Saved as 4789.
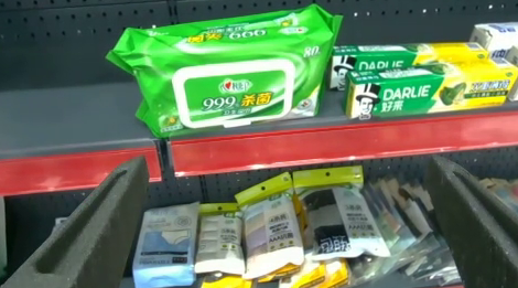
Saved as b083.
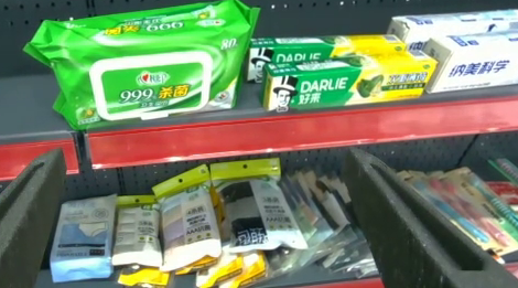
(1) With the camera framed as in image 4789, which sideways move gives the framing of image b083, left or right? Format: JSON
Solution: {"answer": "right"}
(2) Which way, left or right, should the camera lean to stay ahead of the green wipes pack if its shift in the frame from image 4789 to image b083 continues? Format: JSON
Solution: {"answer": "left"}
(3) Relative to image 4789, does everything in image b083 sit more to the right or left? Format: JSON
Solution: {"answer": "left"}
